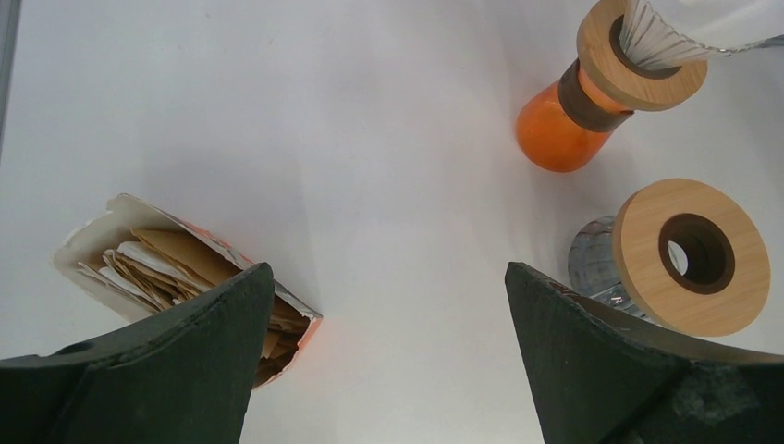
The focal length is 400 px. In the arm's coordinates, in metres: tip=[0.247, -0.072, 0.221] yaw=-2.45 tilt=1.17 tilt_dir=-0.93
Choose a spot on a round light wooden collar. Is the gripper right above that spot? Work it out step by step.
Round light wooden collar: pixel (706, 302)
Spot straight below the gripper: (363, 312)
Gap right in the picture ≈ 0.243 m
Gap up in the picture ≈ 0.000 m
Picture right, in the arm's axes = (cos(yaw), sin(yaw)) = (cos(-2.45), sin(-2.45)) = (-0.770, -0.638)
Picture up, in the arm's axes = (-sin(yaw), cos(yaw)) = (0.638, -0.770)
Move = gap right · picture right + gap up · picture up = 0.243 · (-0.770, -0.638) + 0.000 · (0.638, -0.770) = (-0.187, -0.155) m
Goal = tip + move = (0.247, -0.072) + (-0.187, -0.155) = (0.060, -0.227) m
Distance to move = √((-0.187)² + (-0.155)²) = 0.243 m
Lined up (within 0.02 m)? 0.243 ≥ 0.02, so no
